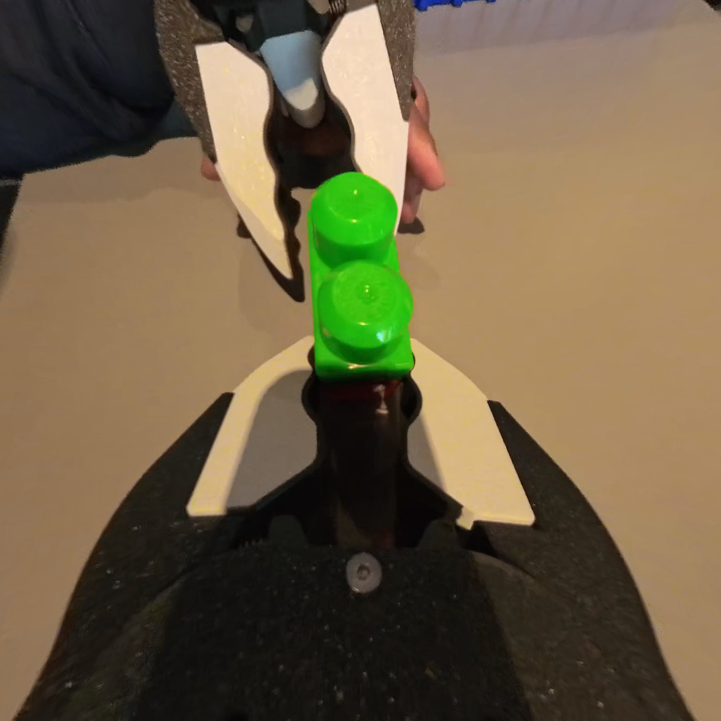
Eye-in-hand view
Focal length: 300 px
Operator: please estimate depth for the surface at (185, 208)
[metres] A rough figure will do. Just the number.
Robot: 0.21
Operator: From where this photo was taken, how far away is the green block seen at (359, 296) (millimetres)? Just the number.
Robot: 79
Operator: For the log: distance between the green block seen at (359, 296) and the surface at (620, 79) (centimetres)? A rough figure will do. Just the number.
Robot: 33
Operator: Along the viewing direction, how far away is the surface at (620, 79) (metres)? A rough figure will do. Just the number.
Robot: 0.24
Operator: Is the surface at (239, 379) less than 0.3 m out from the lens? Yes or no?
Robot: yes
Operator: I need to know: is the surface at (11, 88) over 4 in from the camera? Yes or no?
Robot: yes
